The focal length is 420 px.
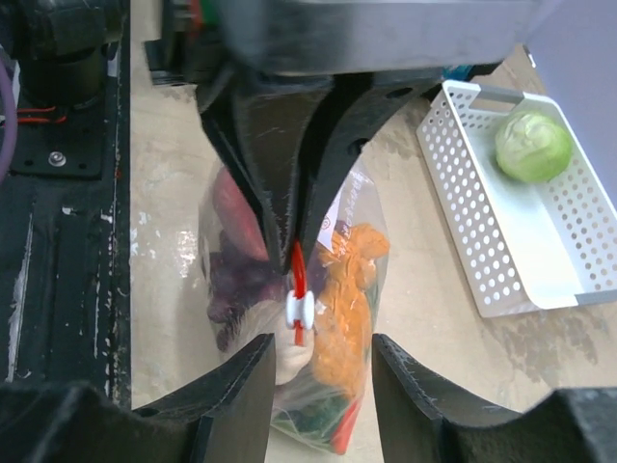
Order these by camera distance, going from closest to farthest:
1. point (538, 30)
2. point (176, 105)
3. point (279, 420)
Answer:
point (279, 420), point (176, 105), point (538, 30)

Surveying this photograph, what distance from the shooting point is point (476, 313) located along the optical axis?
18.37 inches

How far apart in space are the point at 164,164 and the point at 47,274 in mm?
148

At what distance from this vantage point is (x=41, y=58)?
12.95 inches

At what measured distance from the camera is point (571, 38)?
73.8 cm

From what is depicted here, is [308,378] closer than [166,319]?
Yes

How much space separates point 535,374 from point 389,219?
0.788 feet

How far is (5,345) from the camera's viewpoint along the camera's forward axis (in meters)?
0.309

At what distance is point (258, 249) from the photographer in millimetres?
258

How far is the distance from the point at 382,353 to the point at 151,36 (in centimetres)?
50.7

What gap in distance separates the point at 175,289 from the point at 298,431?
16.2 cm

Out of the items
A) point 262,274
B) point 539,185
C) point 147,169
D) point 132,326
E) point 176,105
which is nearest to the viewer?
point 262,274

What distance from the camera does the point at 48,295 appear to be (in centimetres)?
33.5

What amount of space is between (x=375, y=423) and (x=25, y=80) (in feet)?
1.432

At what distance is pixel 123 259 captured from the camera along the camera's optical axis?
1.215ft

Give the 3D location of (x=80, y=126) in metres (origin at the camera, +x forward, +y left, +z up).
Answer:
(0.406, 0.216, 0.099)

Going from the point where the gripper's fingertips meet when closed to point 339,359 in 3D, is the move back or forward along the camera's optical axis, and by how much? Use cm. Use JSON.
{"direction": "forward", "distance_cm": 13.0}

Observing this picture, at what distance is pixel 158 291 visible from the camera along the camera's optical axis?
36.9cm

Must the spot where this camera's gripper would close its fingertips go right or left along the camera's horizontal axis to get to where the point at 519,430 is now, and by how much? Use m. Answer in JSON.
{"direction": "right", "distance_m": 0.016}

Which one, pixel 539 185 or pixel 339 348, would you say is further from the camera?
pixel 539 185

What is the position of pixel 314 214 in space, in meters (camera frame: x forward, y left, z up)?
(0.165, -0.003, 0.007)

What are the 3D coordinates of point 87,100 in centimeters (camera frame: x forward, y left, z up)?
(41.1, 21.2, 12.5)

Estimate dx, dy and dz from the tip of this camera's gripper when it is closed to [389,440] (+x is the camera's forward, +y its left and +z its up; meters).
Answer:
(-0.046, -0.015, -0.013)

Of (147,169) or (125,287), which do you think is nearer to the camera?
(125,287)

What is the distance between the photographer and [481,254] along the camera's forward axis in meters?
0.455

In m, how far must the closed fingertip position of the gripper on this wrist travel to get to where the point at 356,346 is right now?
0.149

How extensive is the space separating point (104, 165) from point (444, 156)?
376 mm
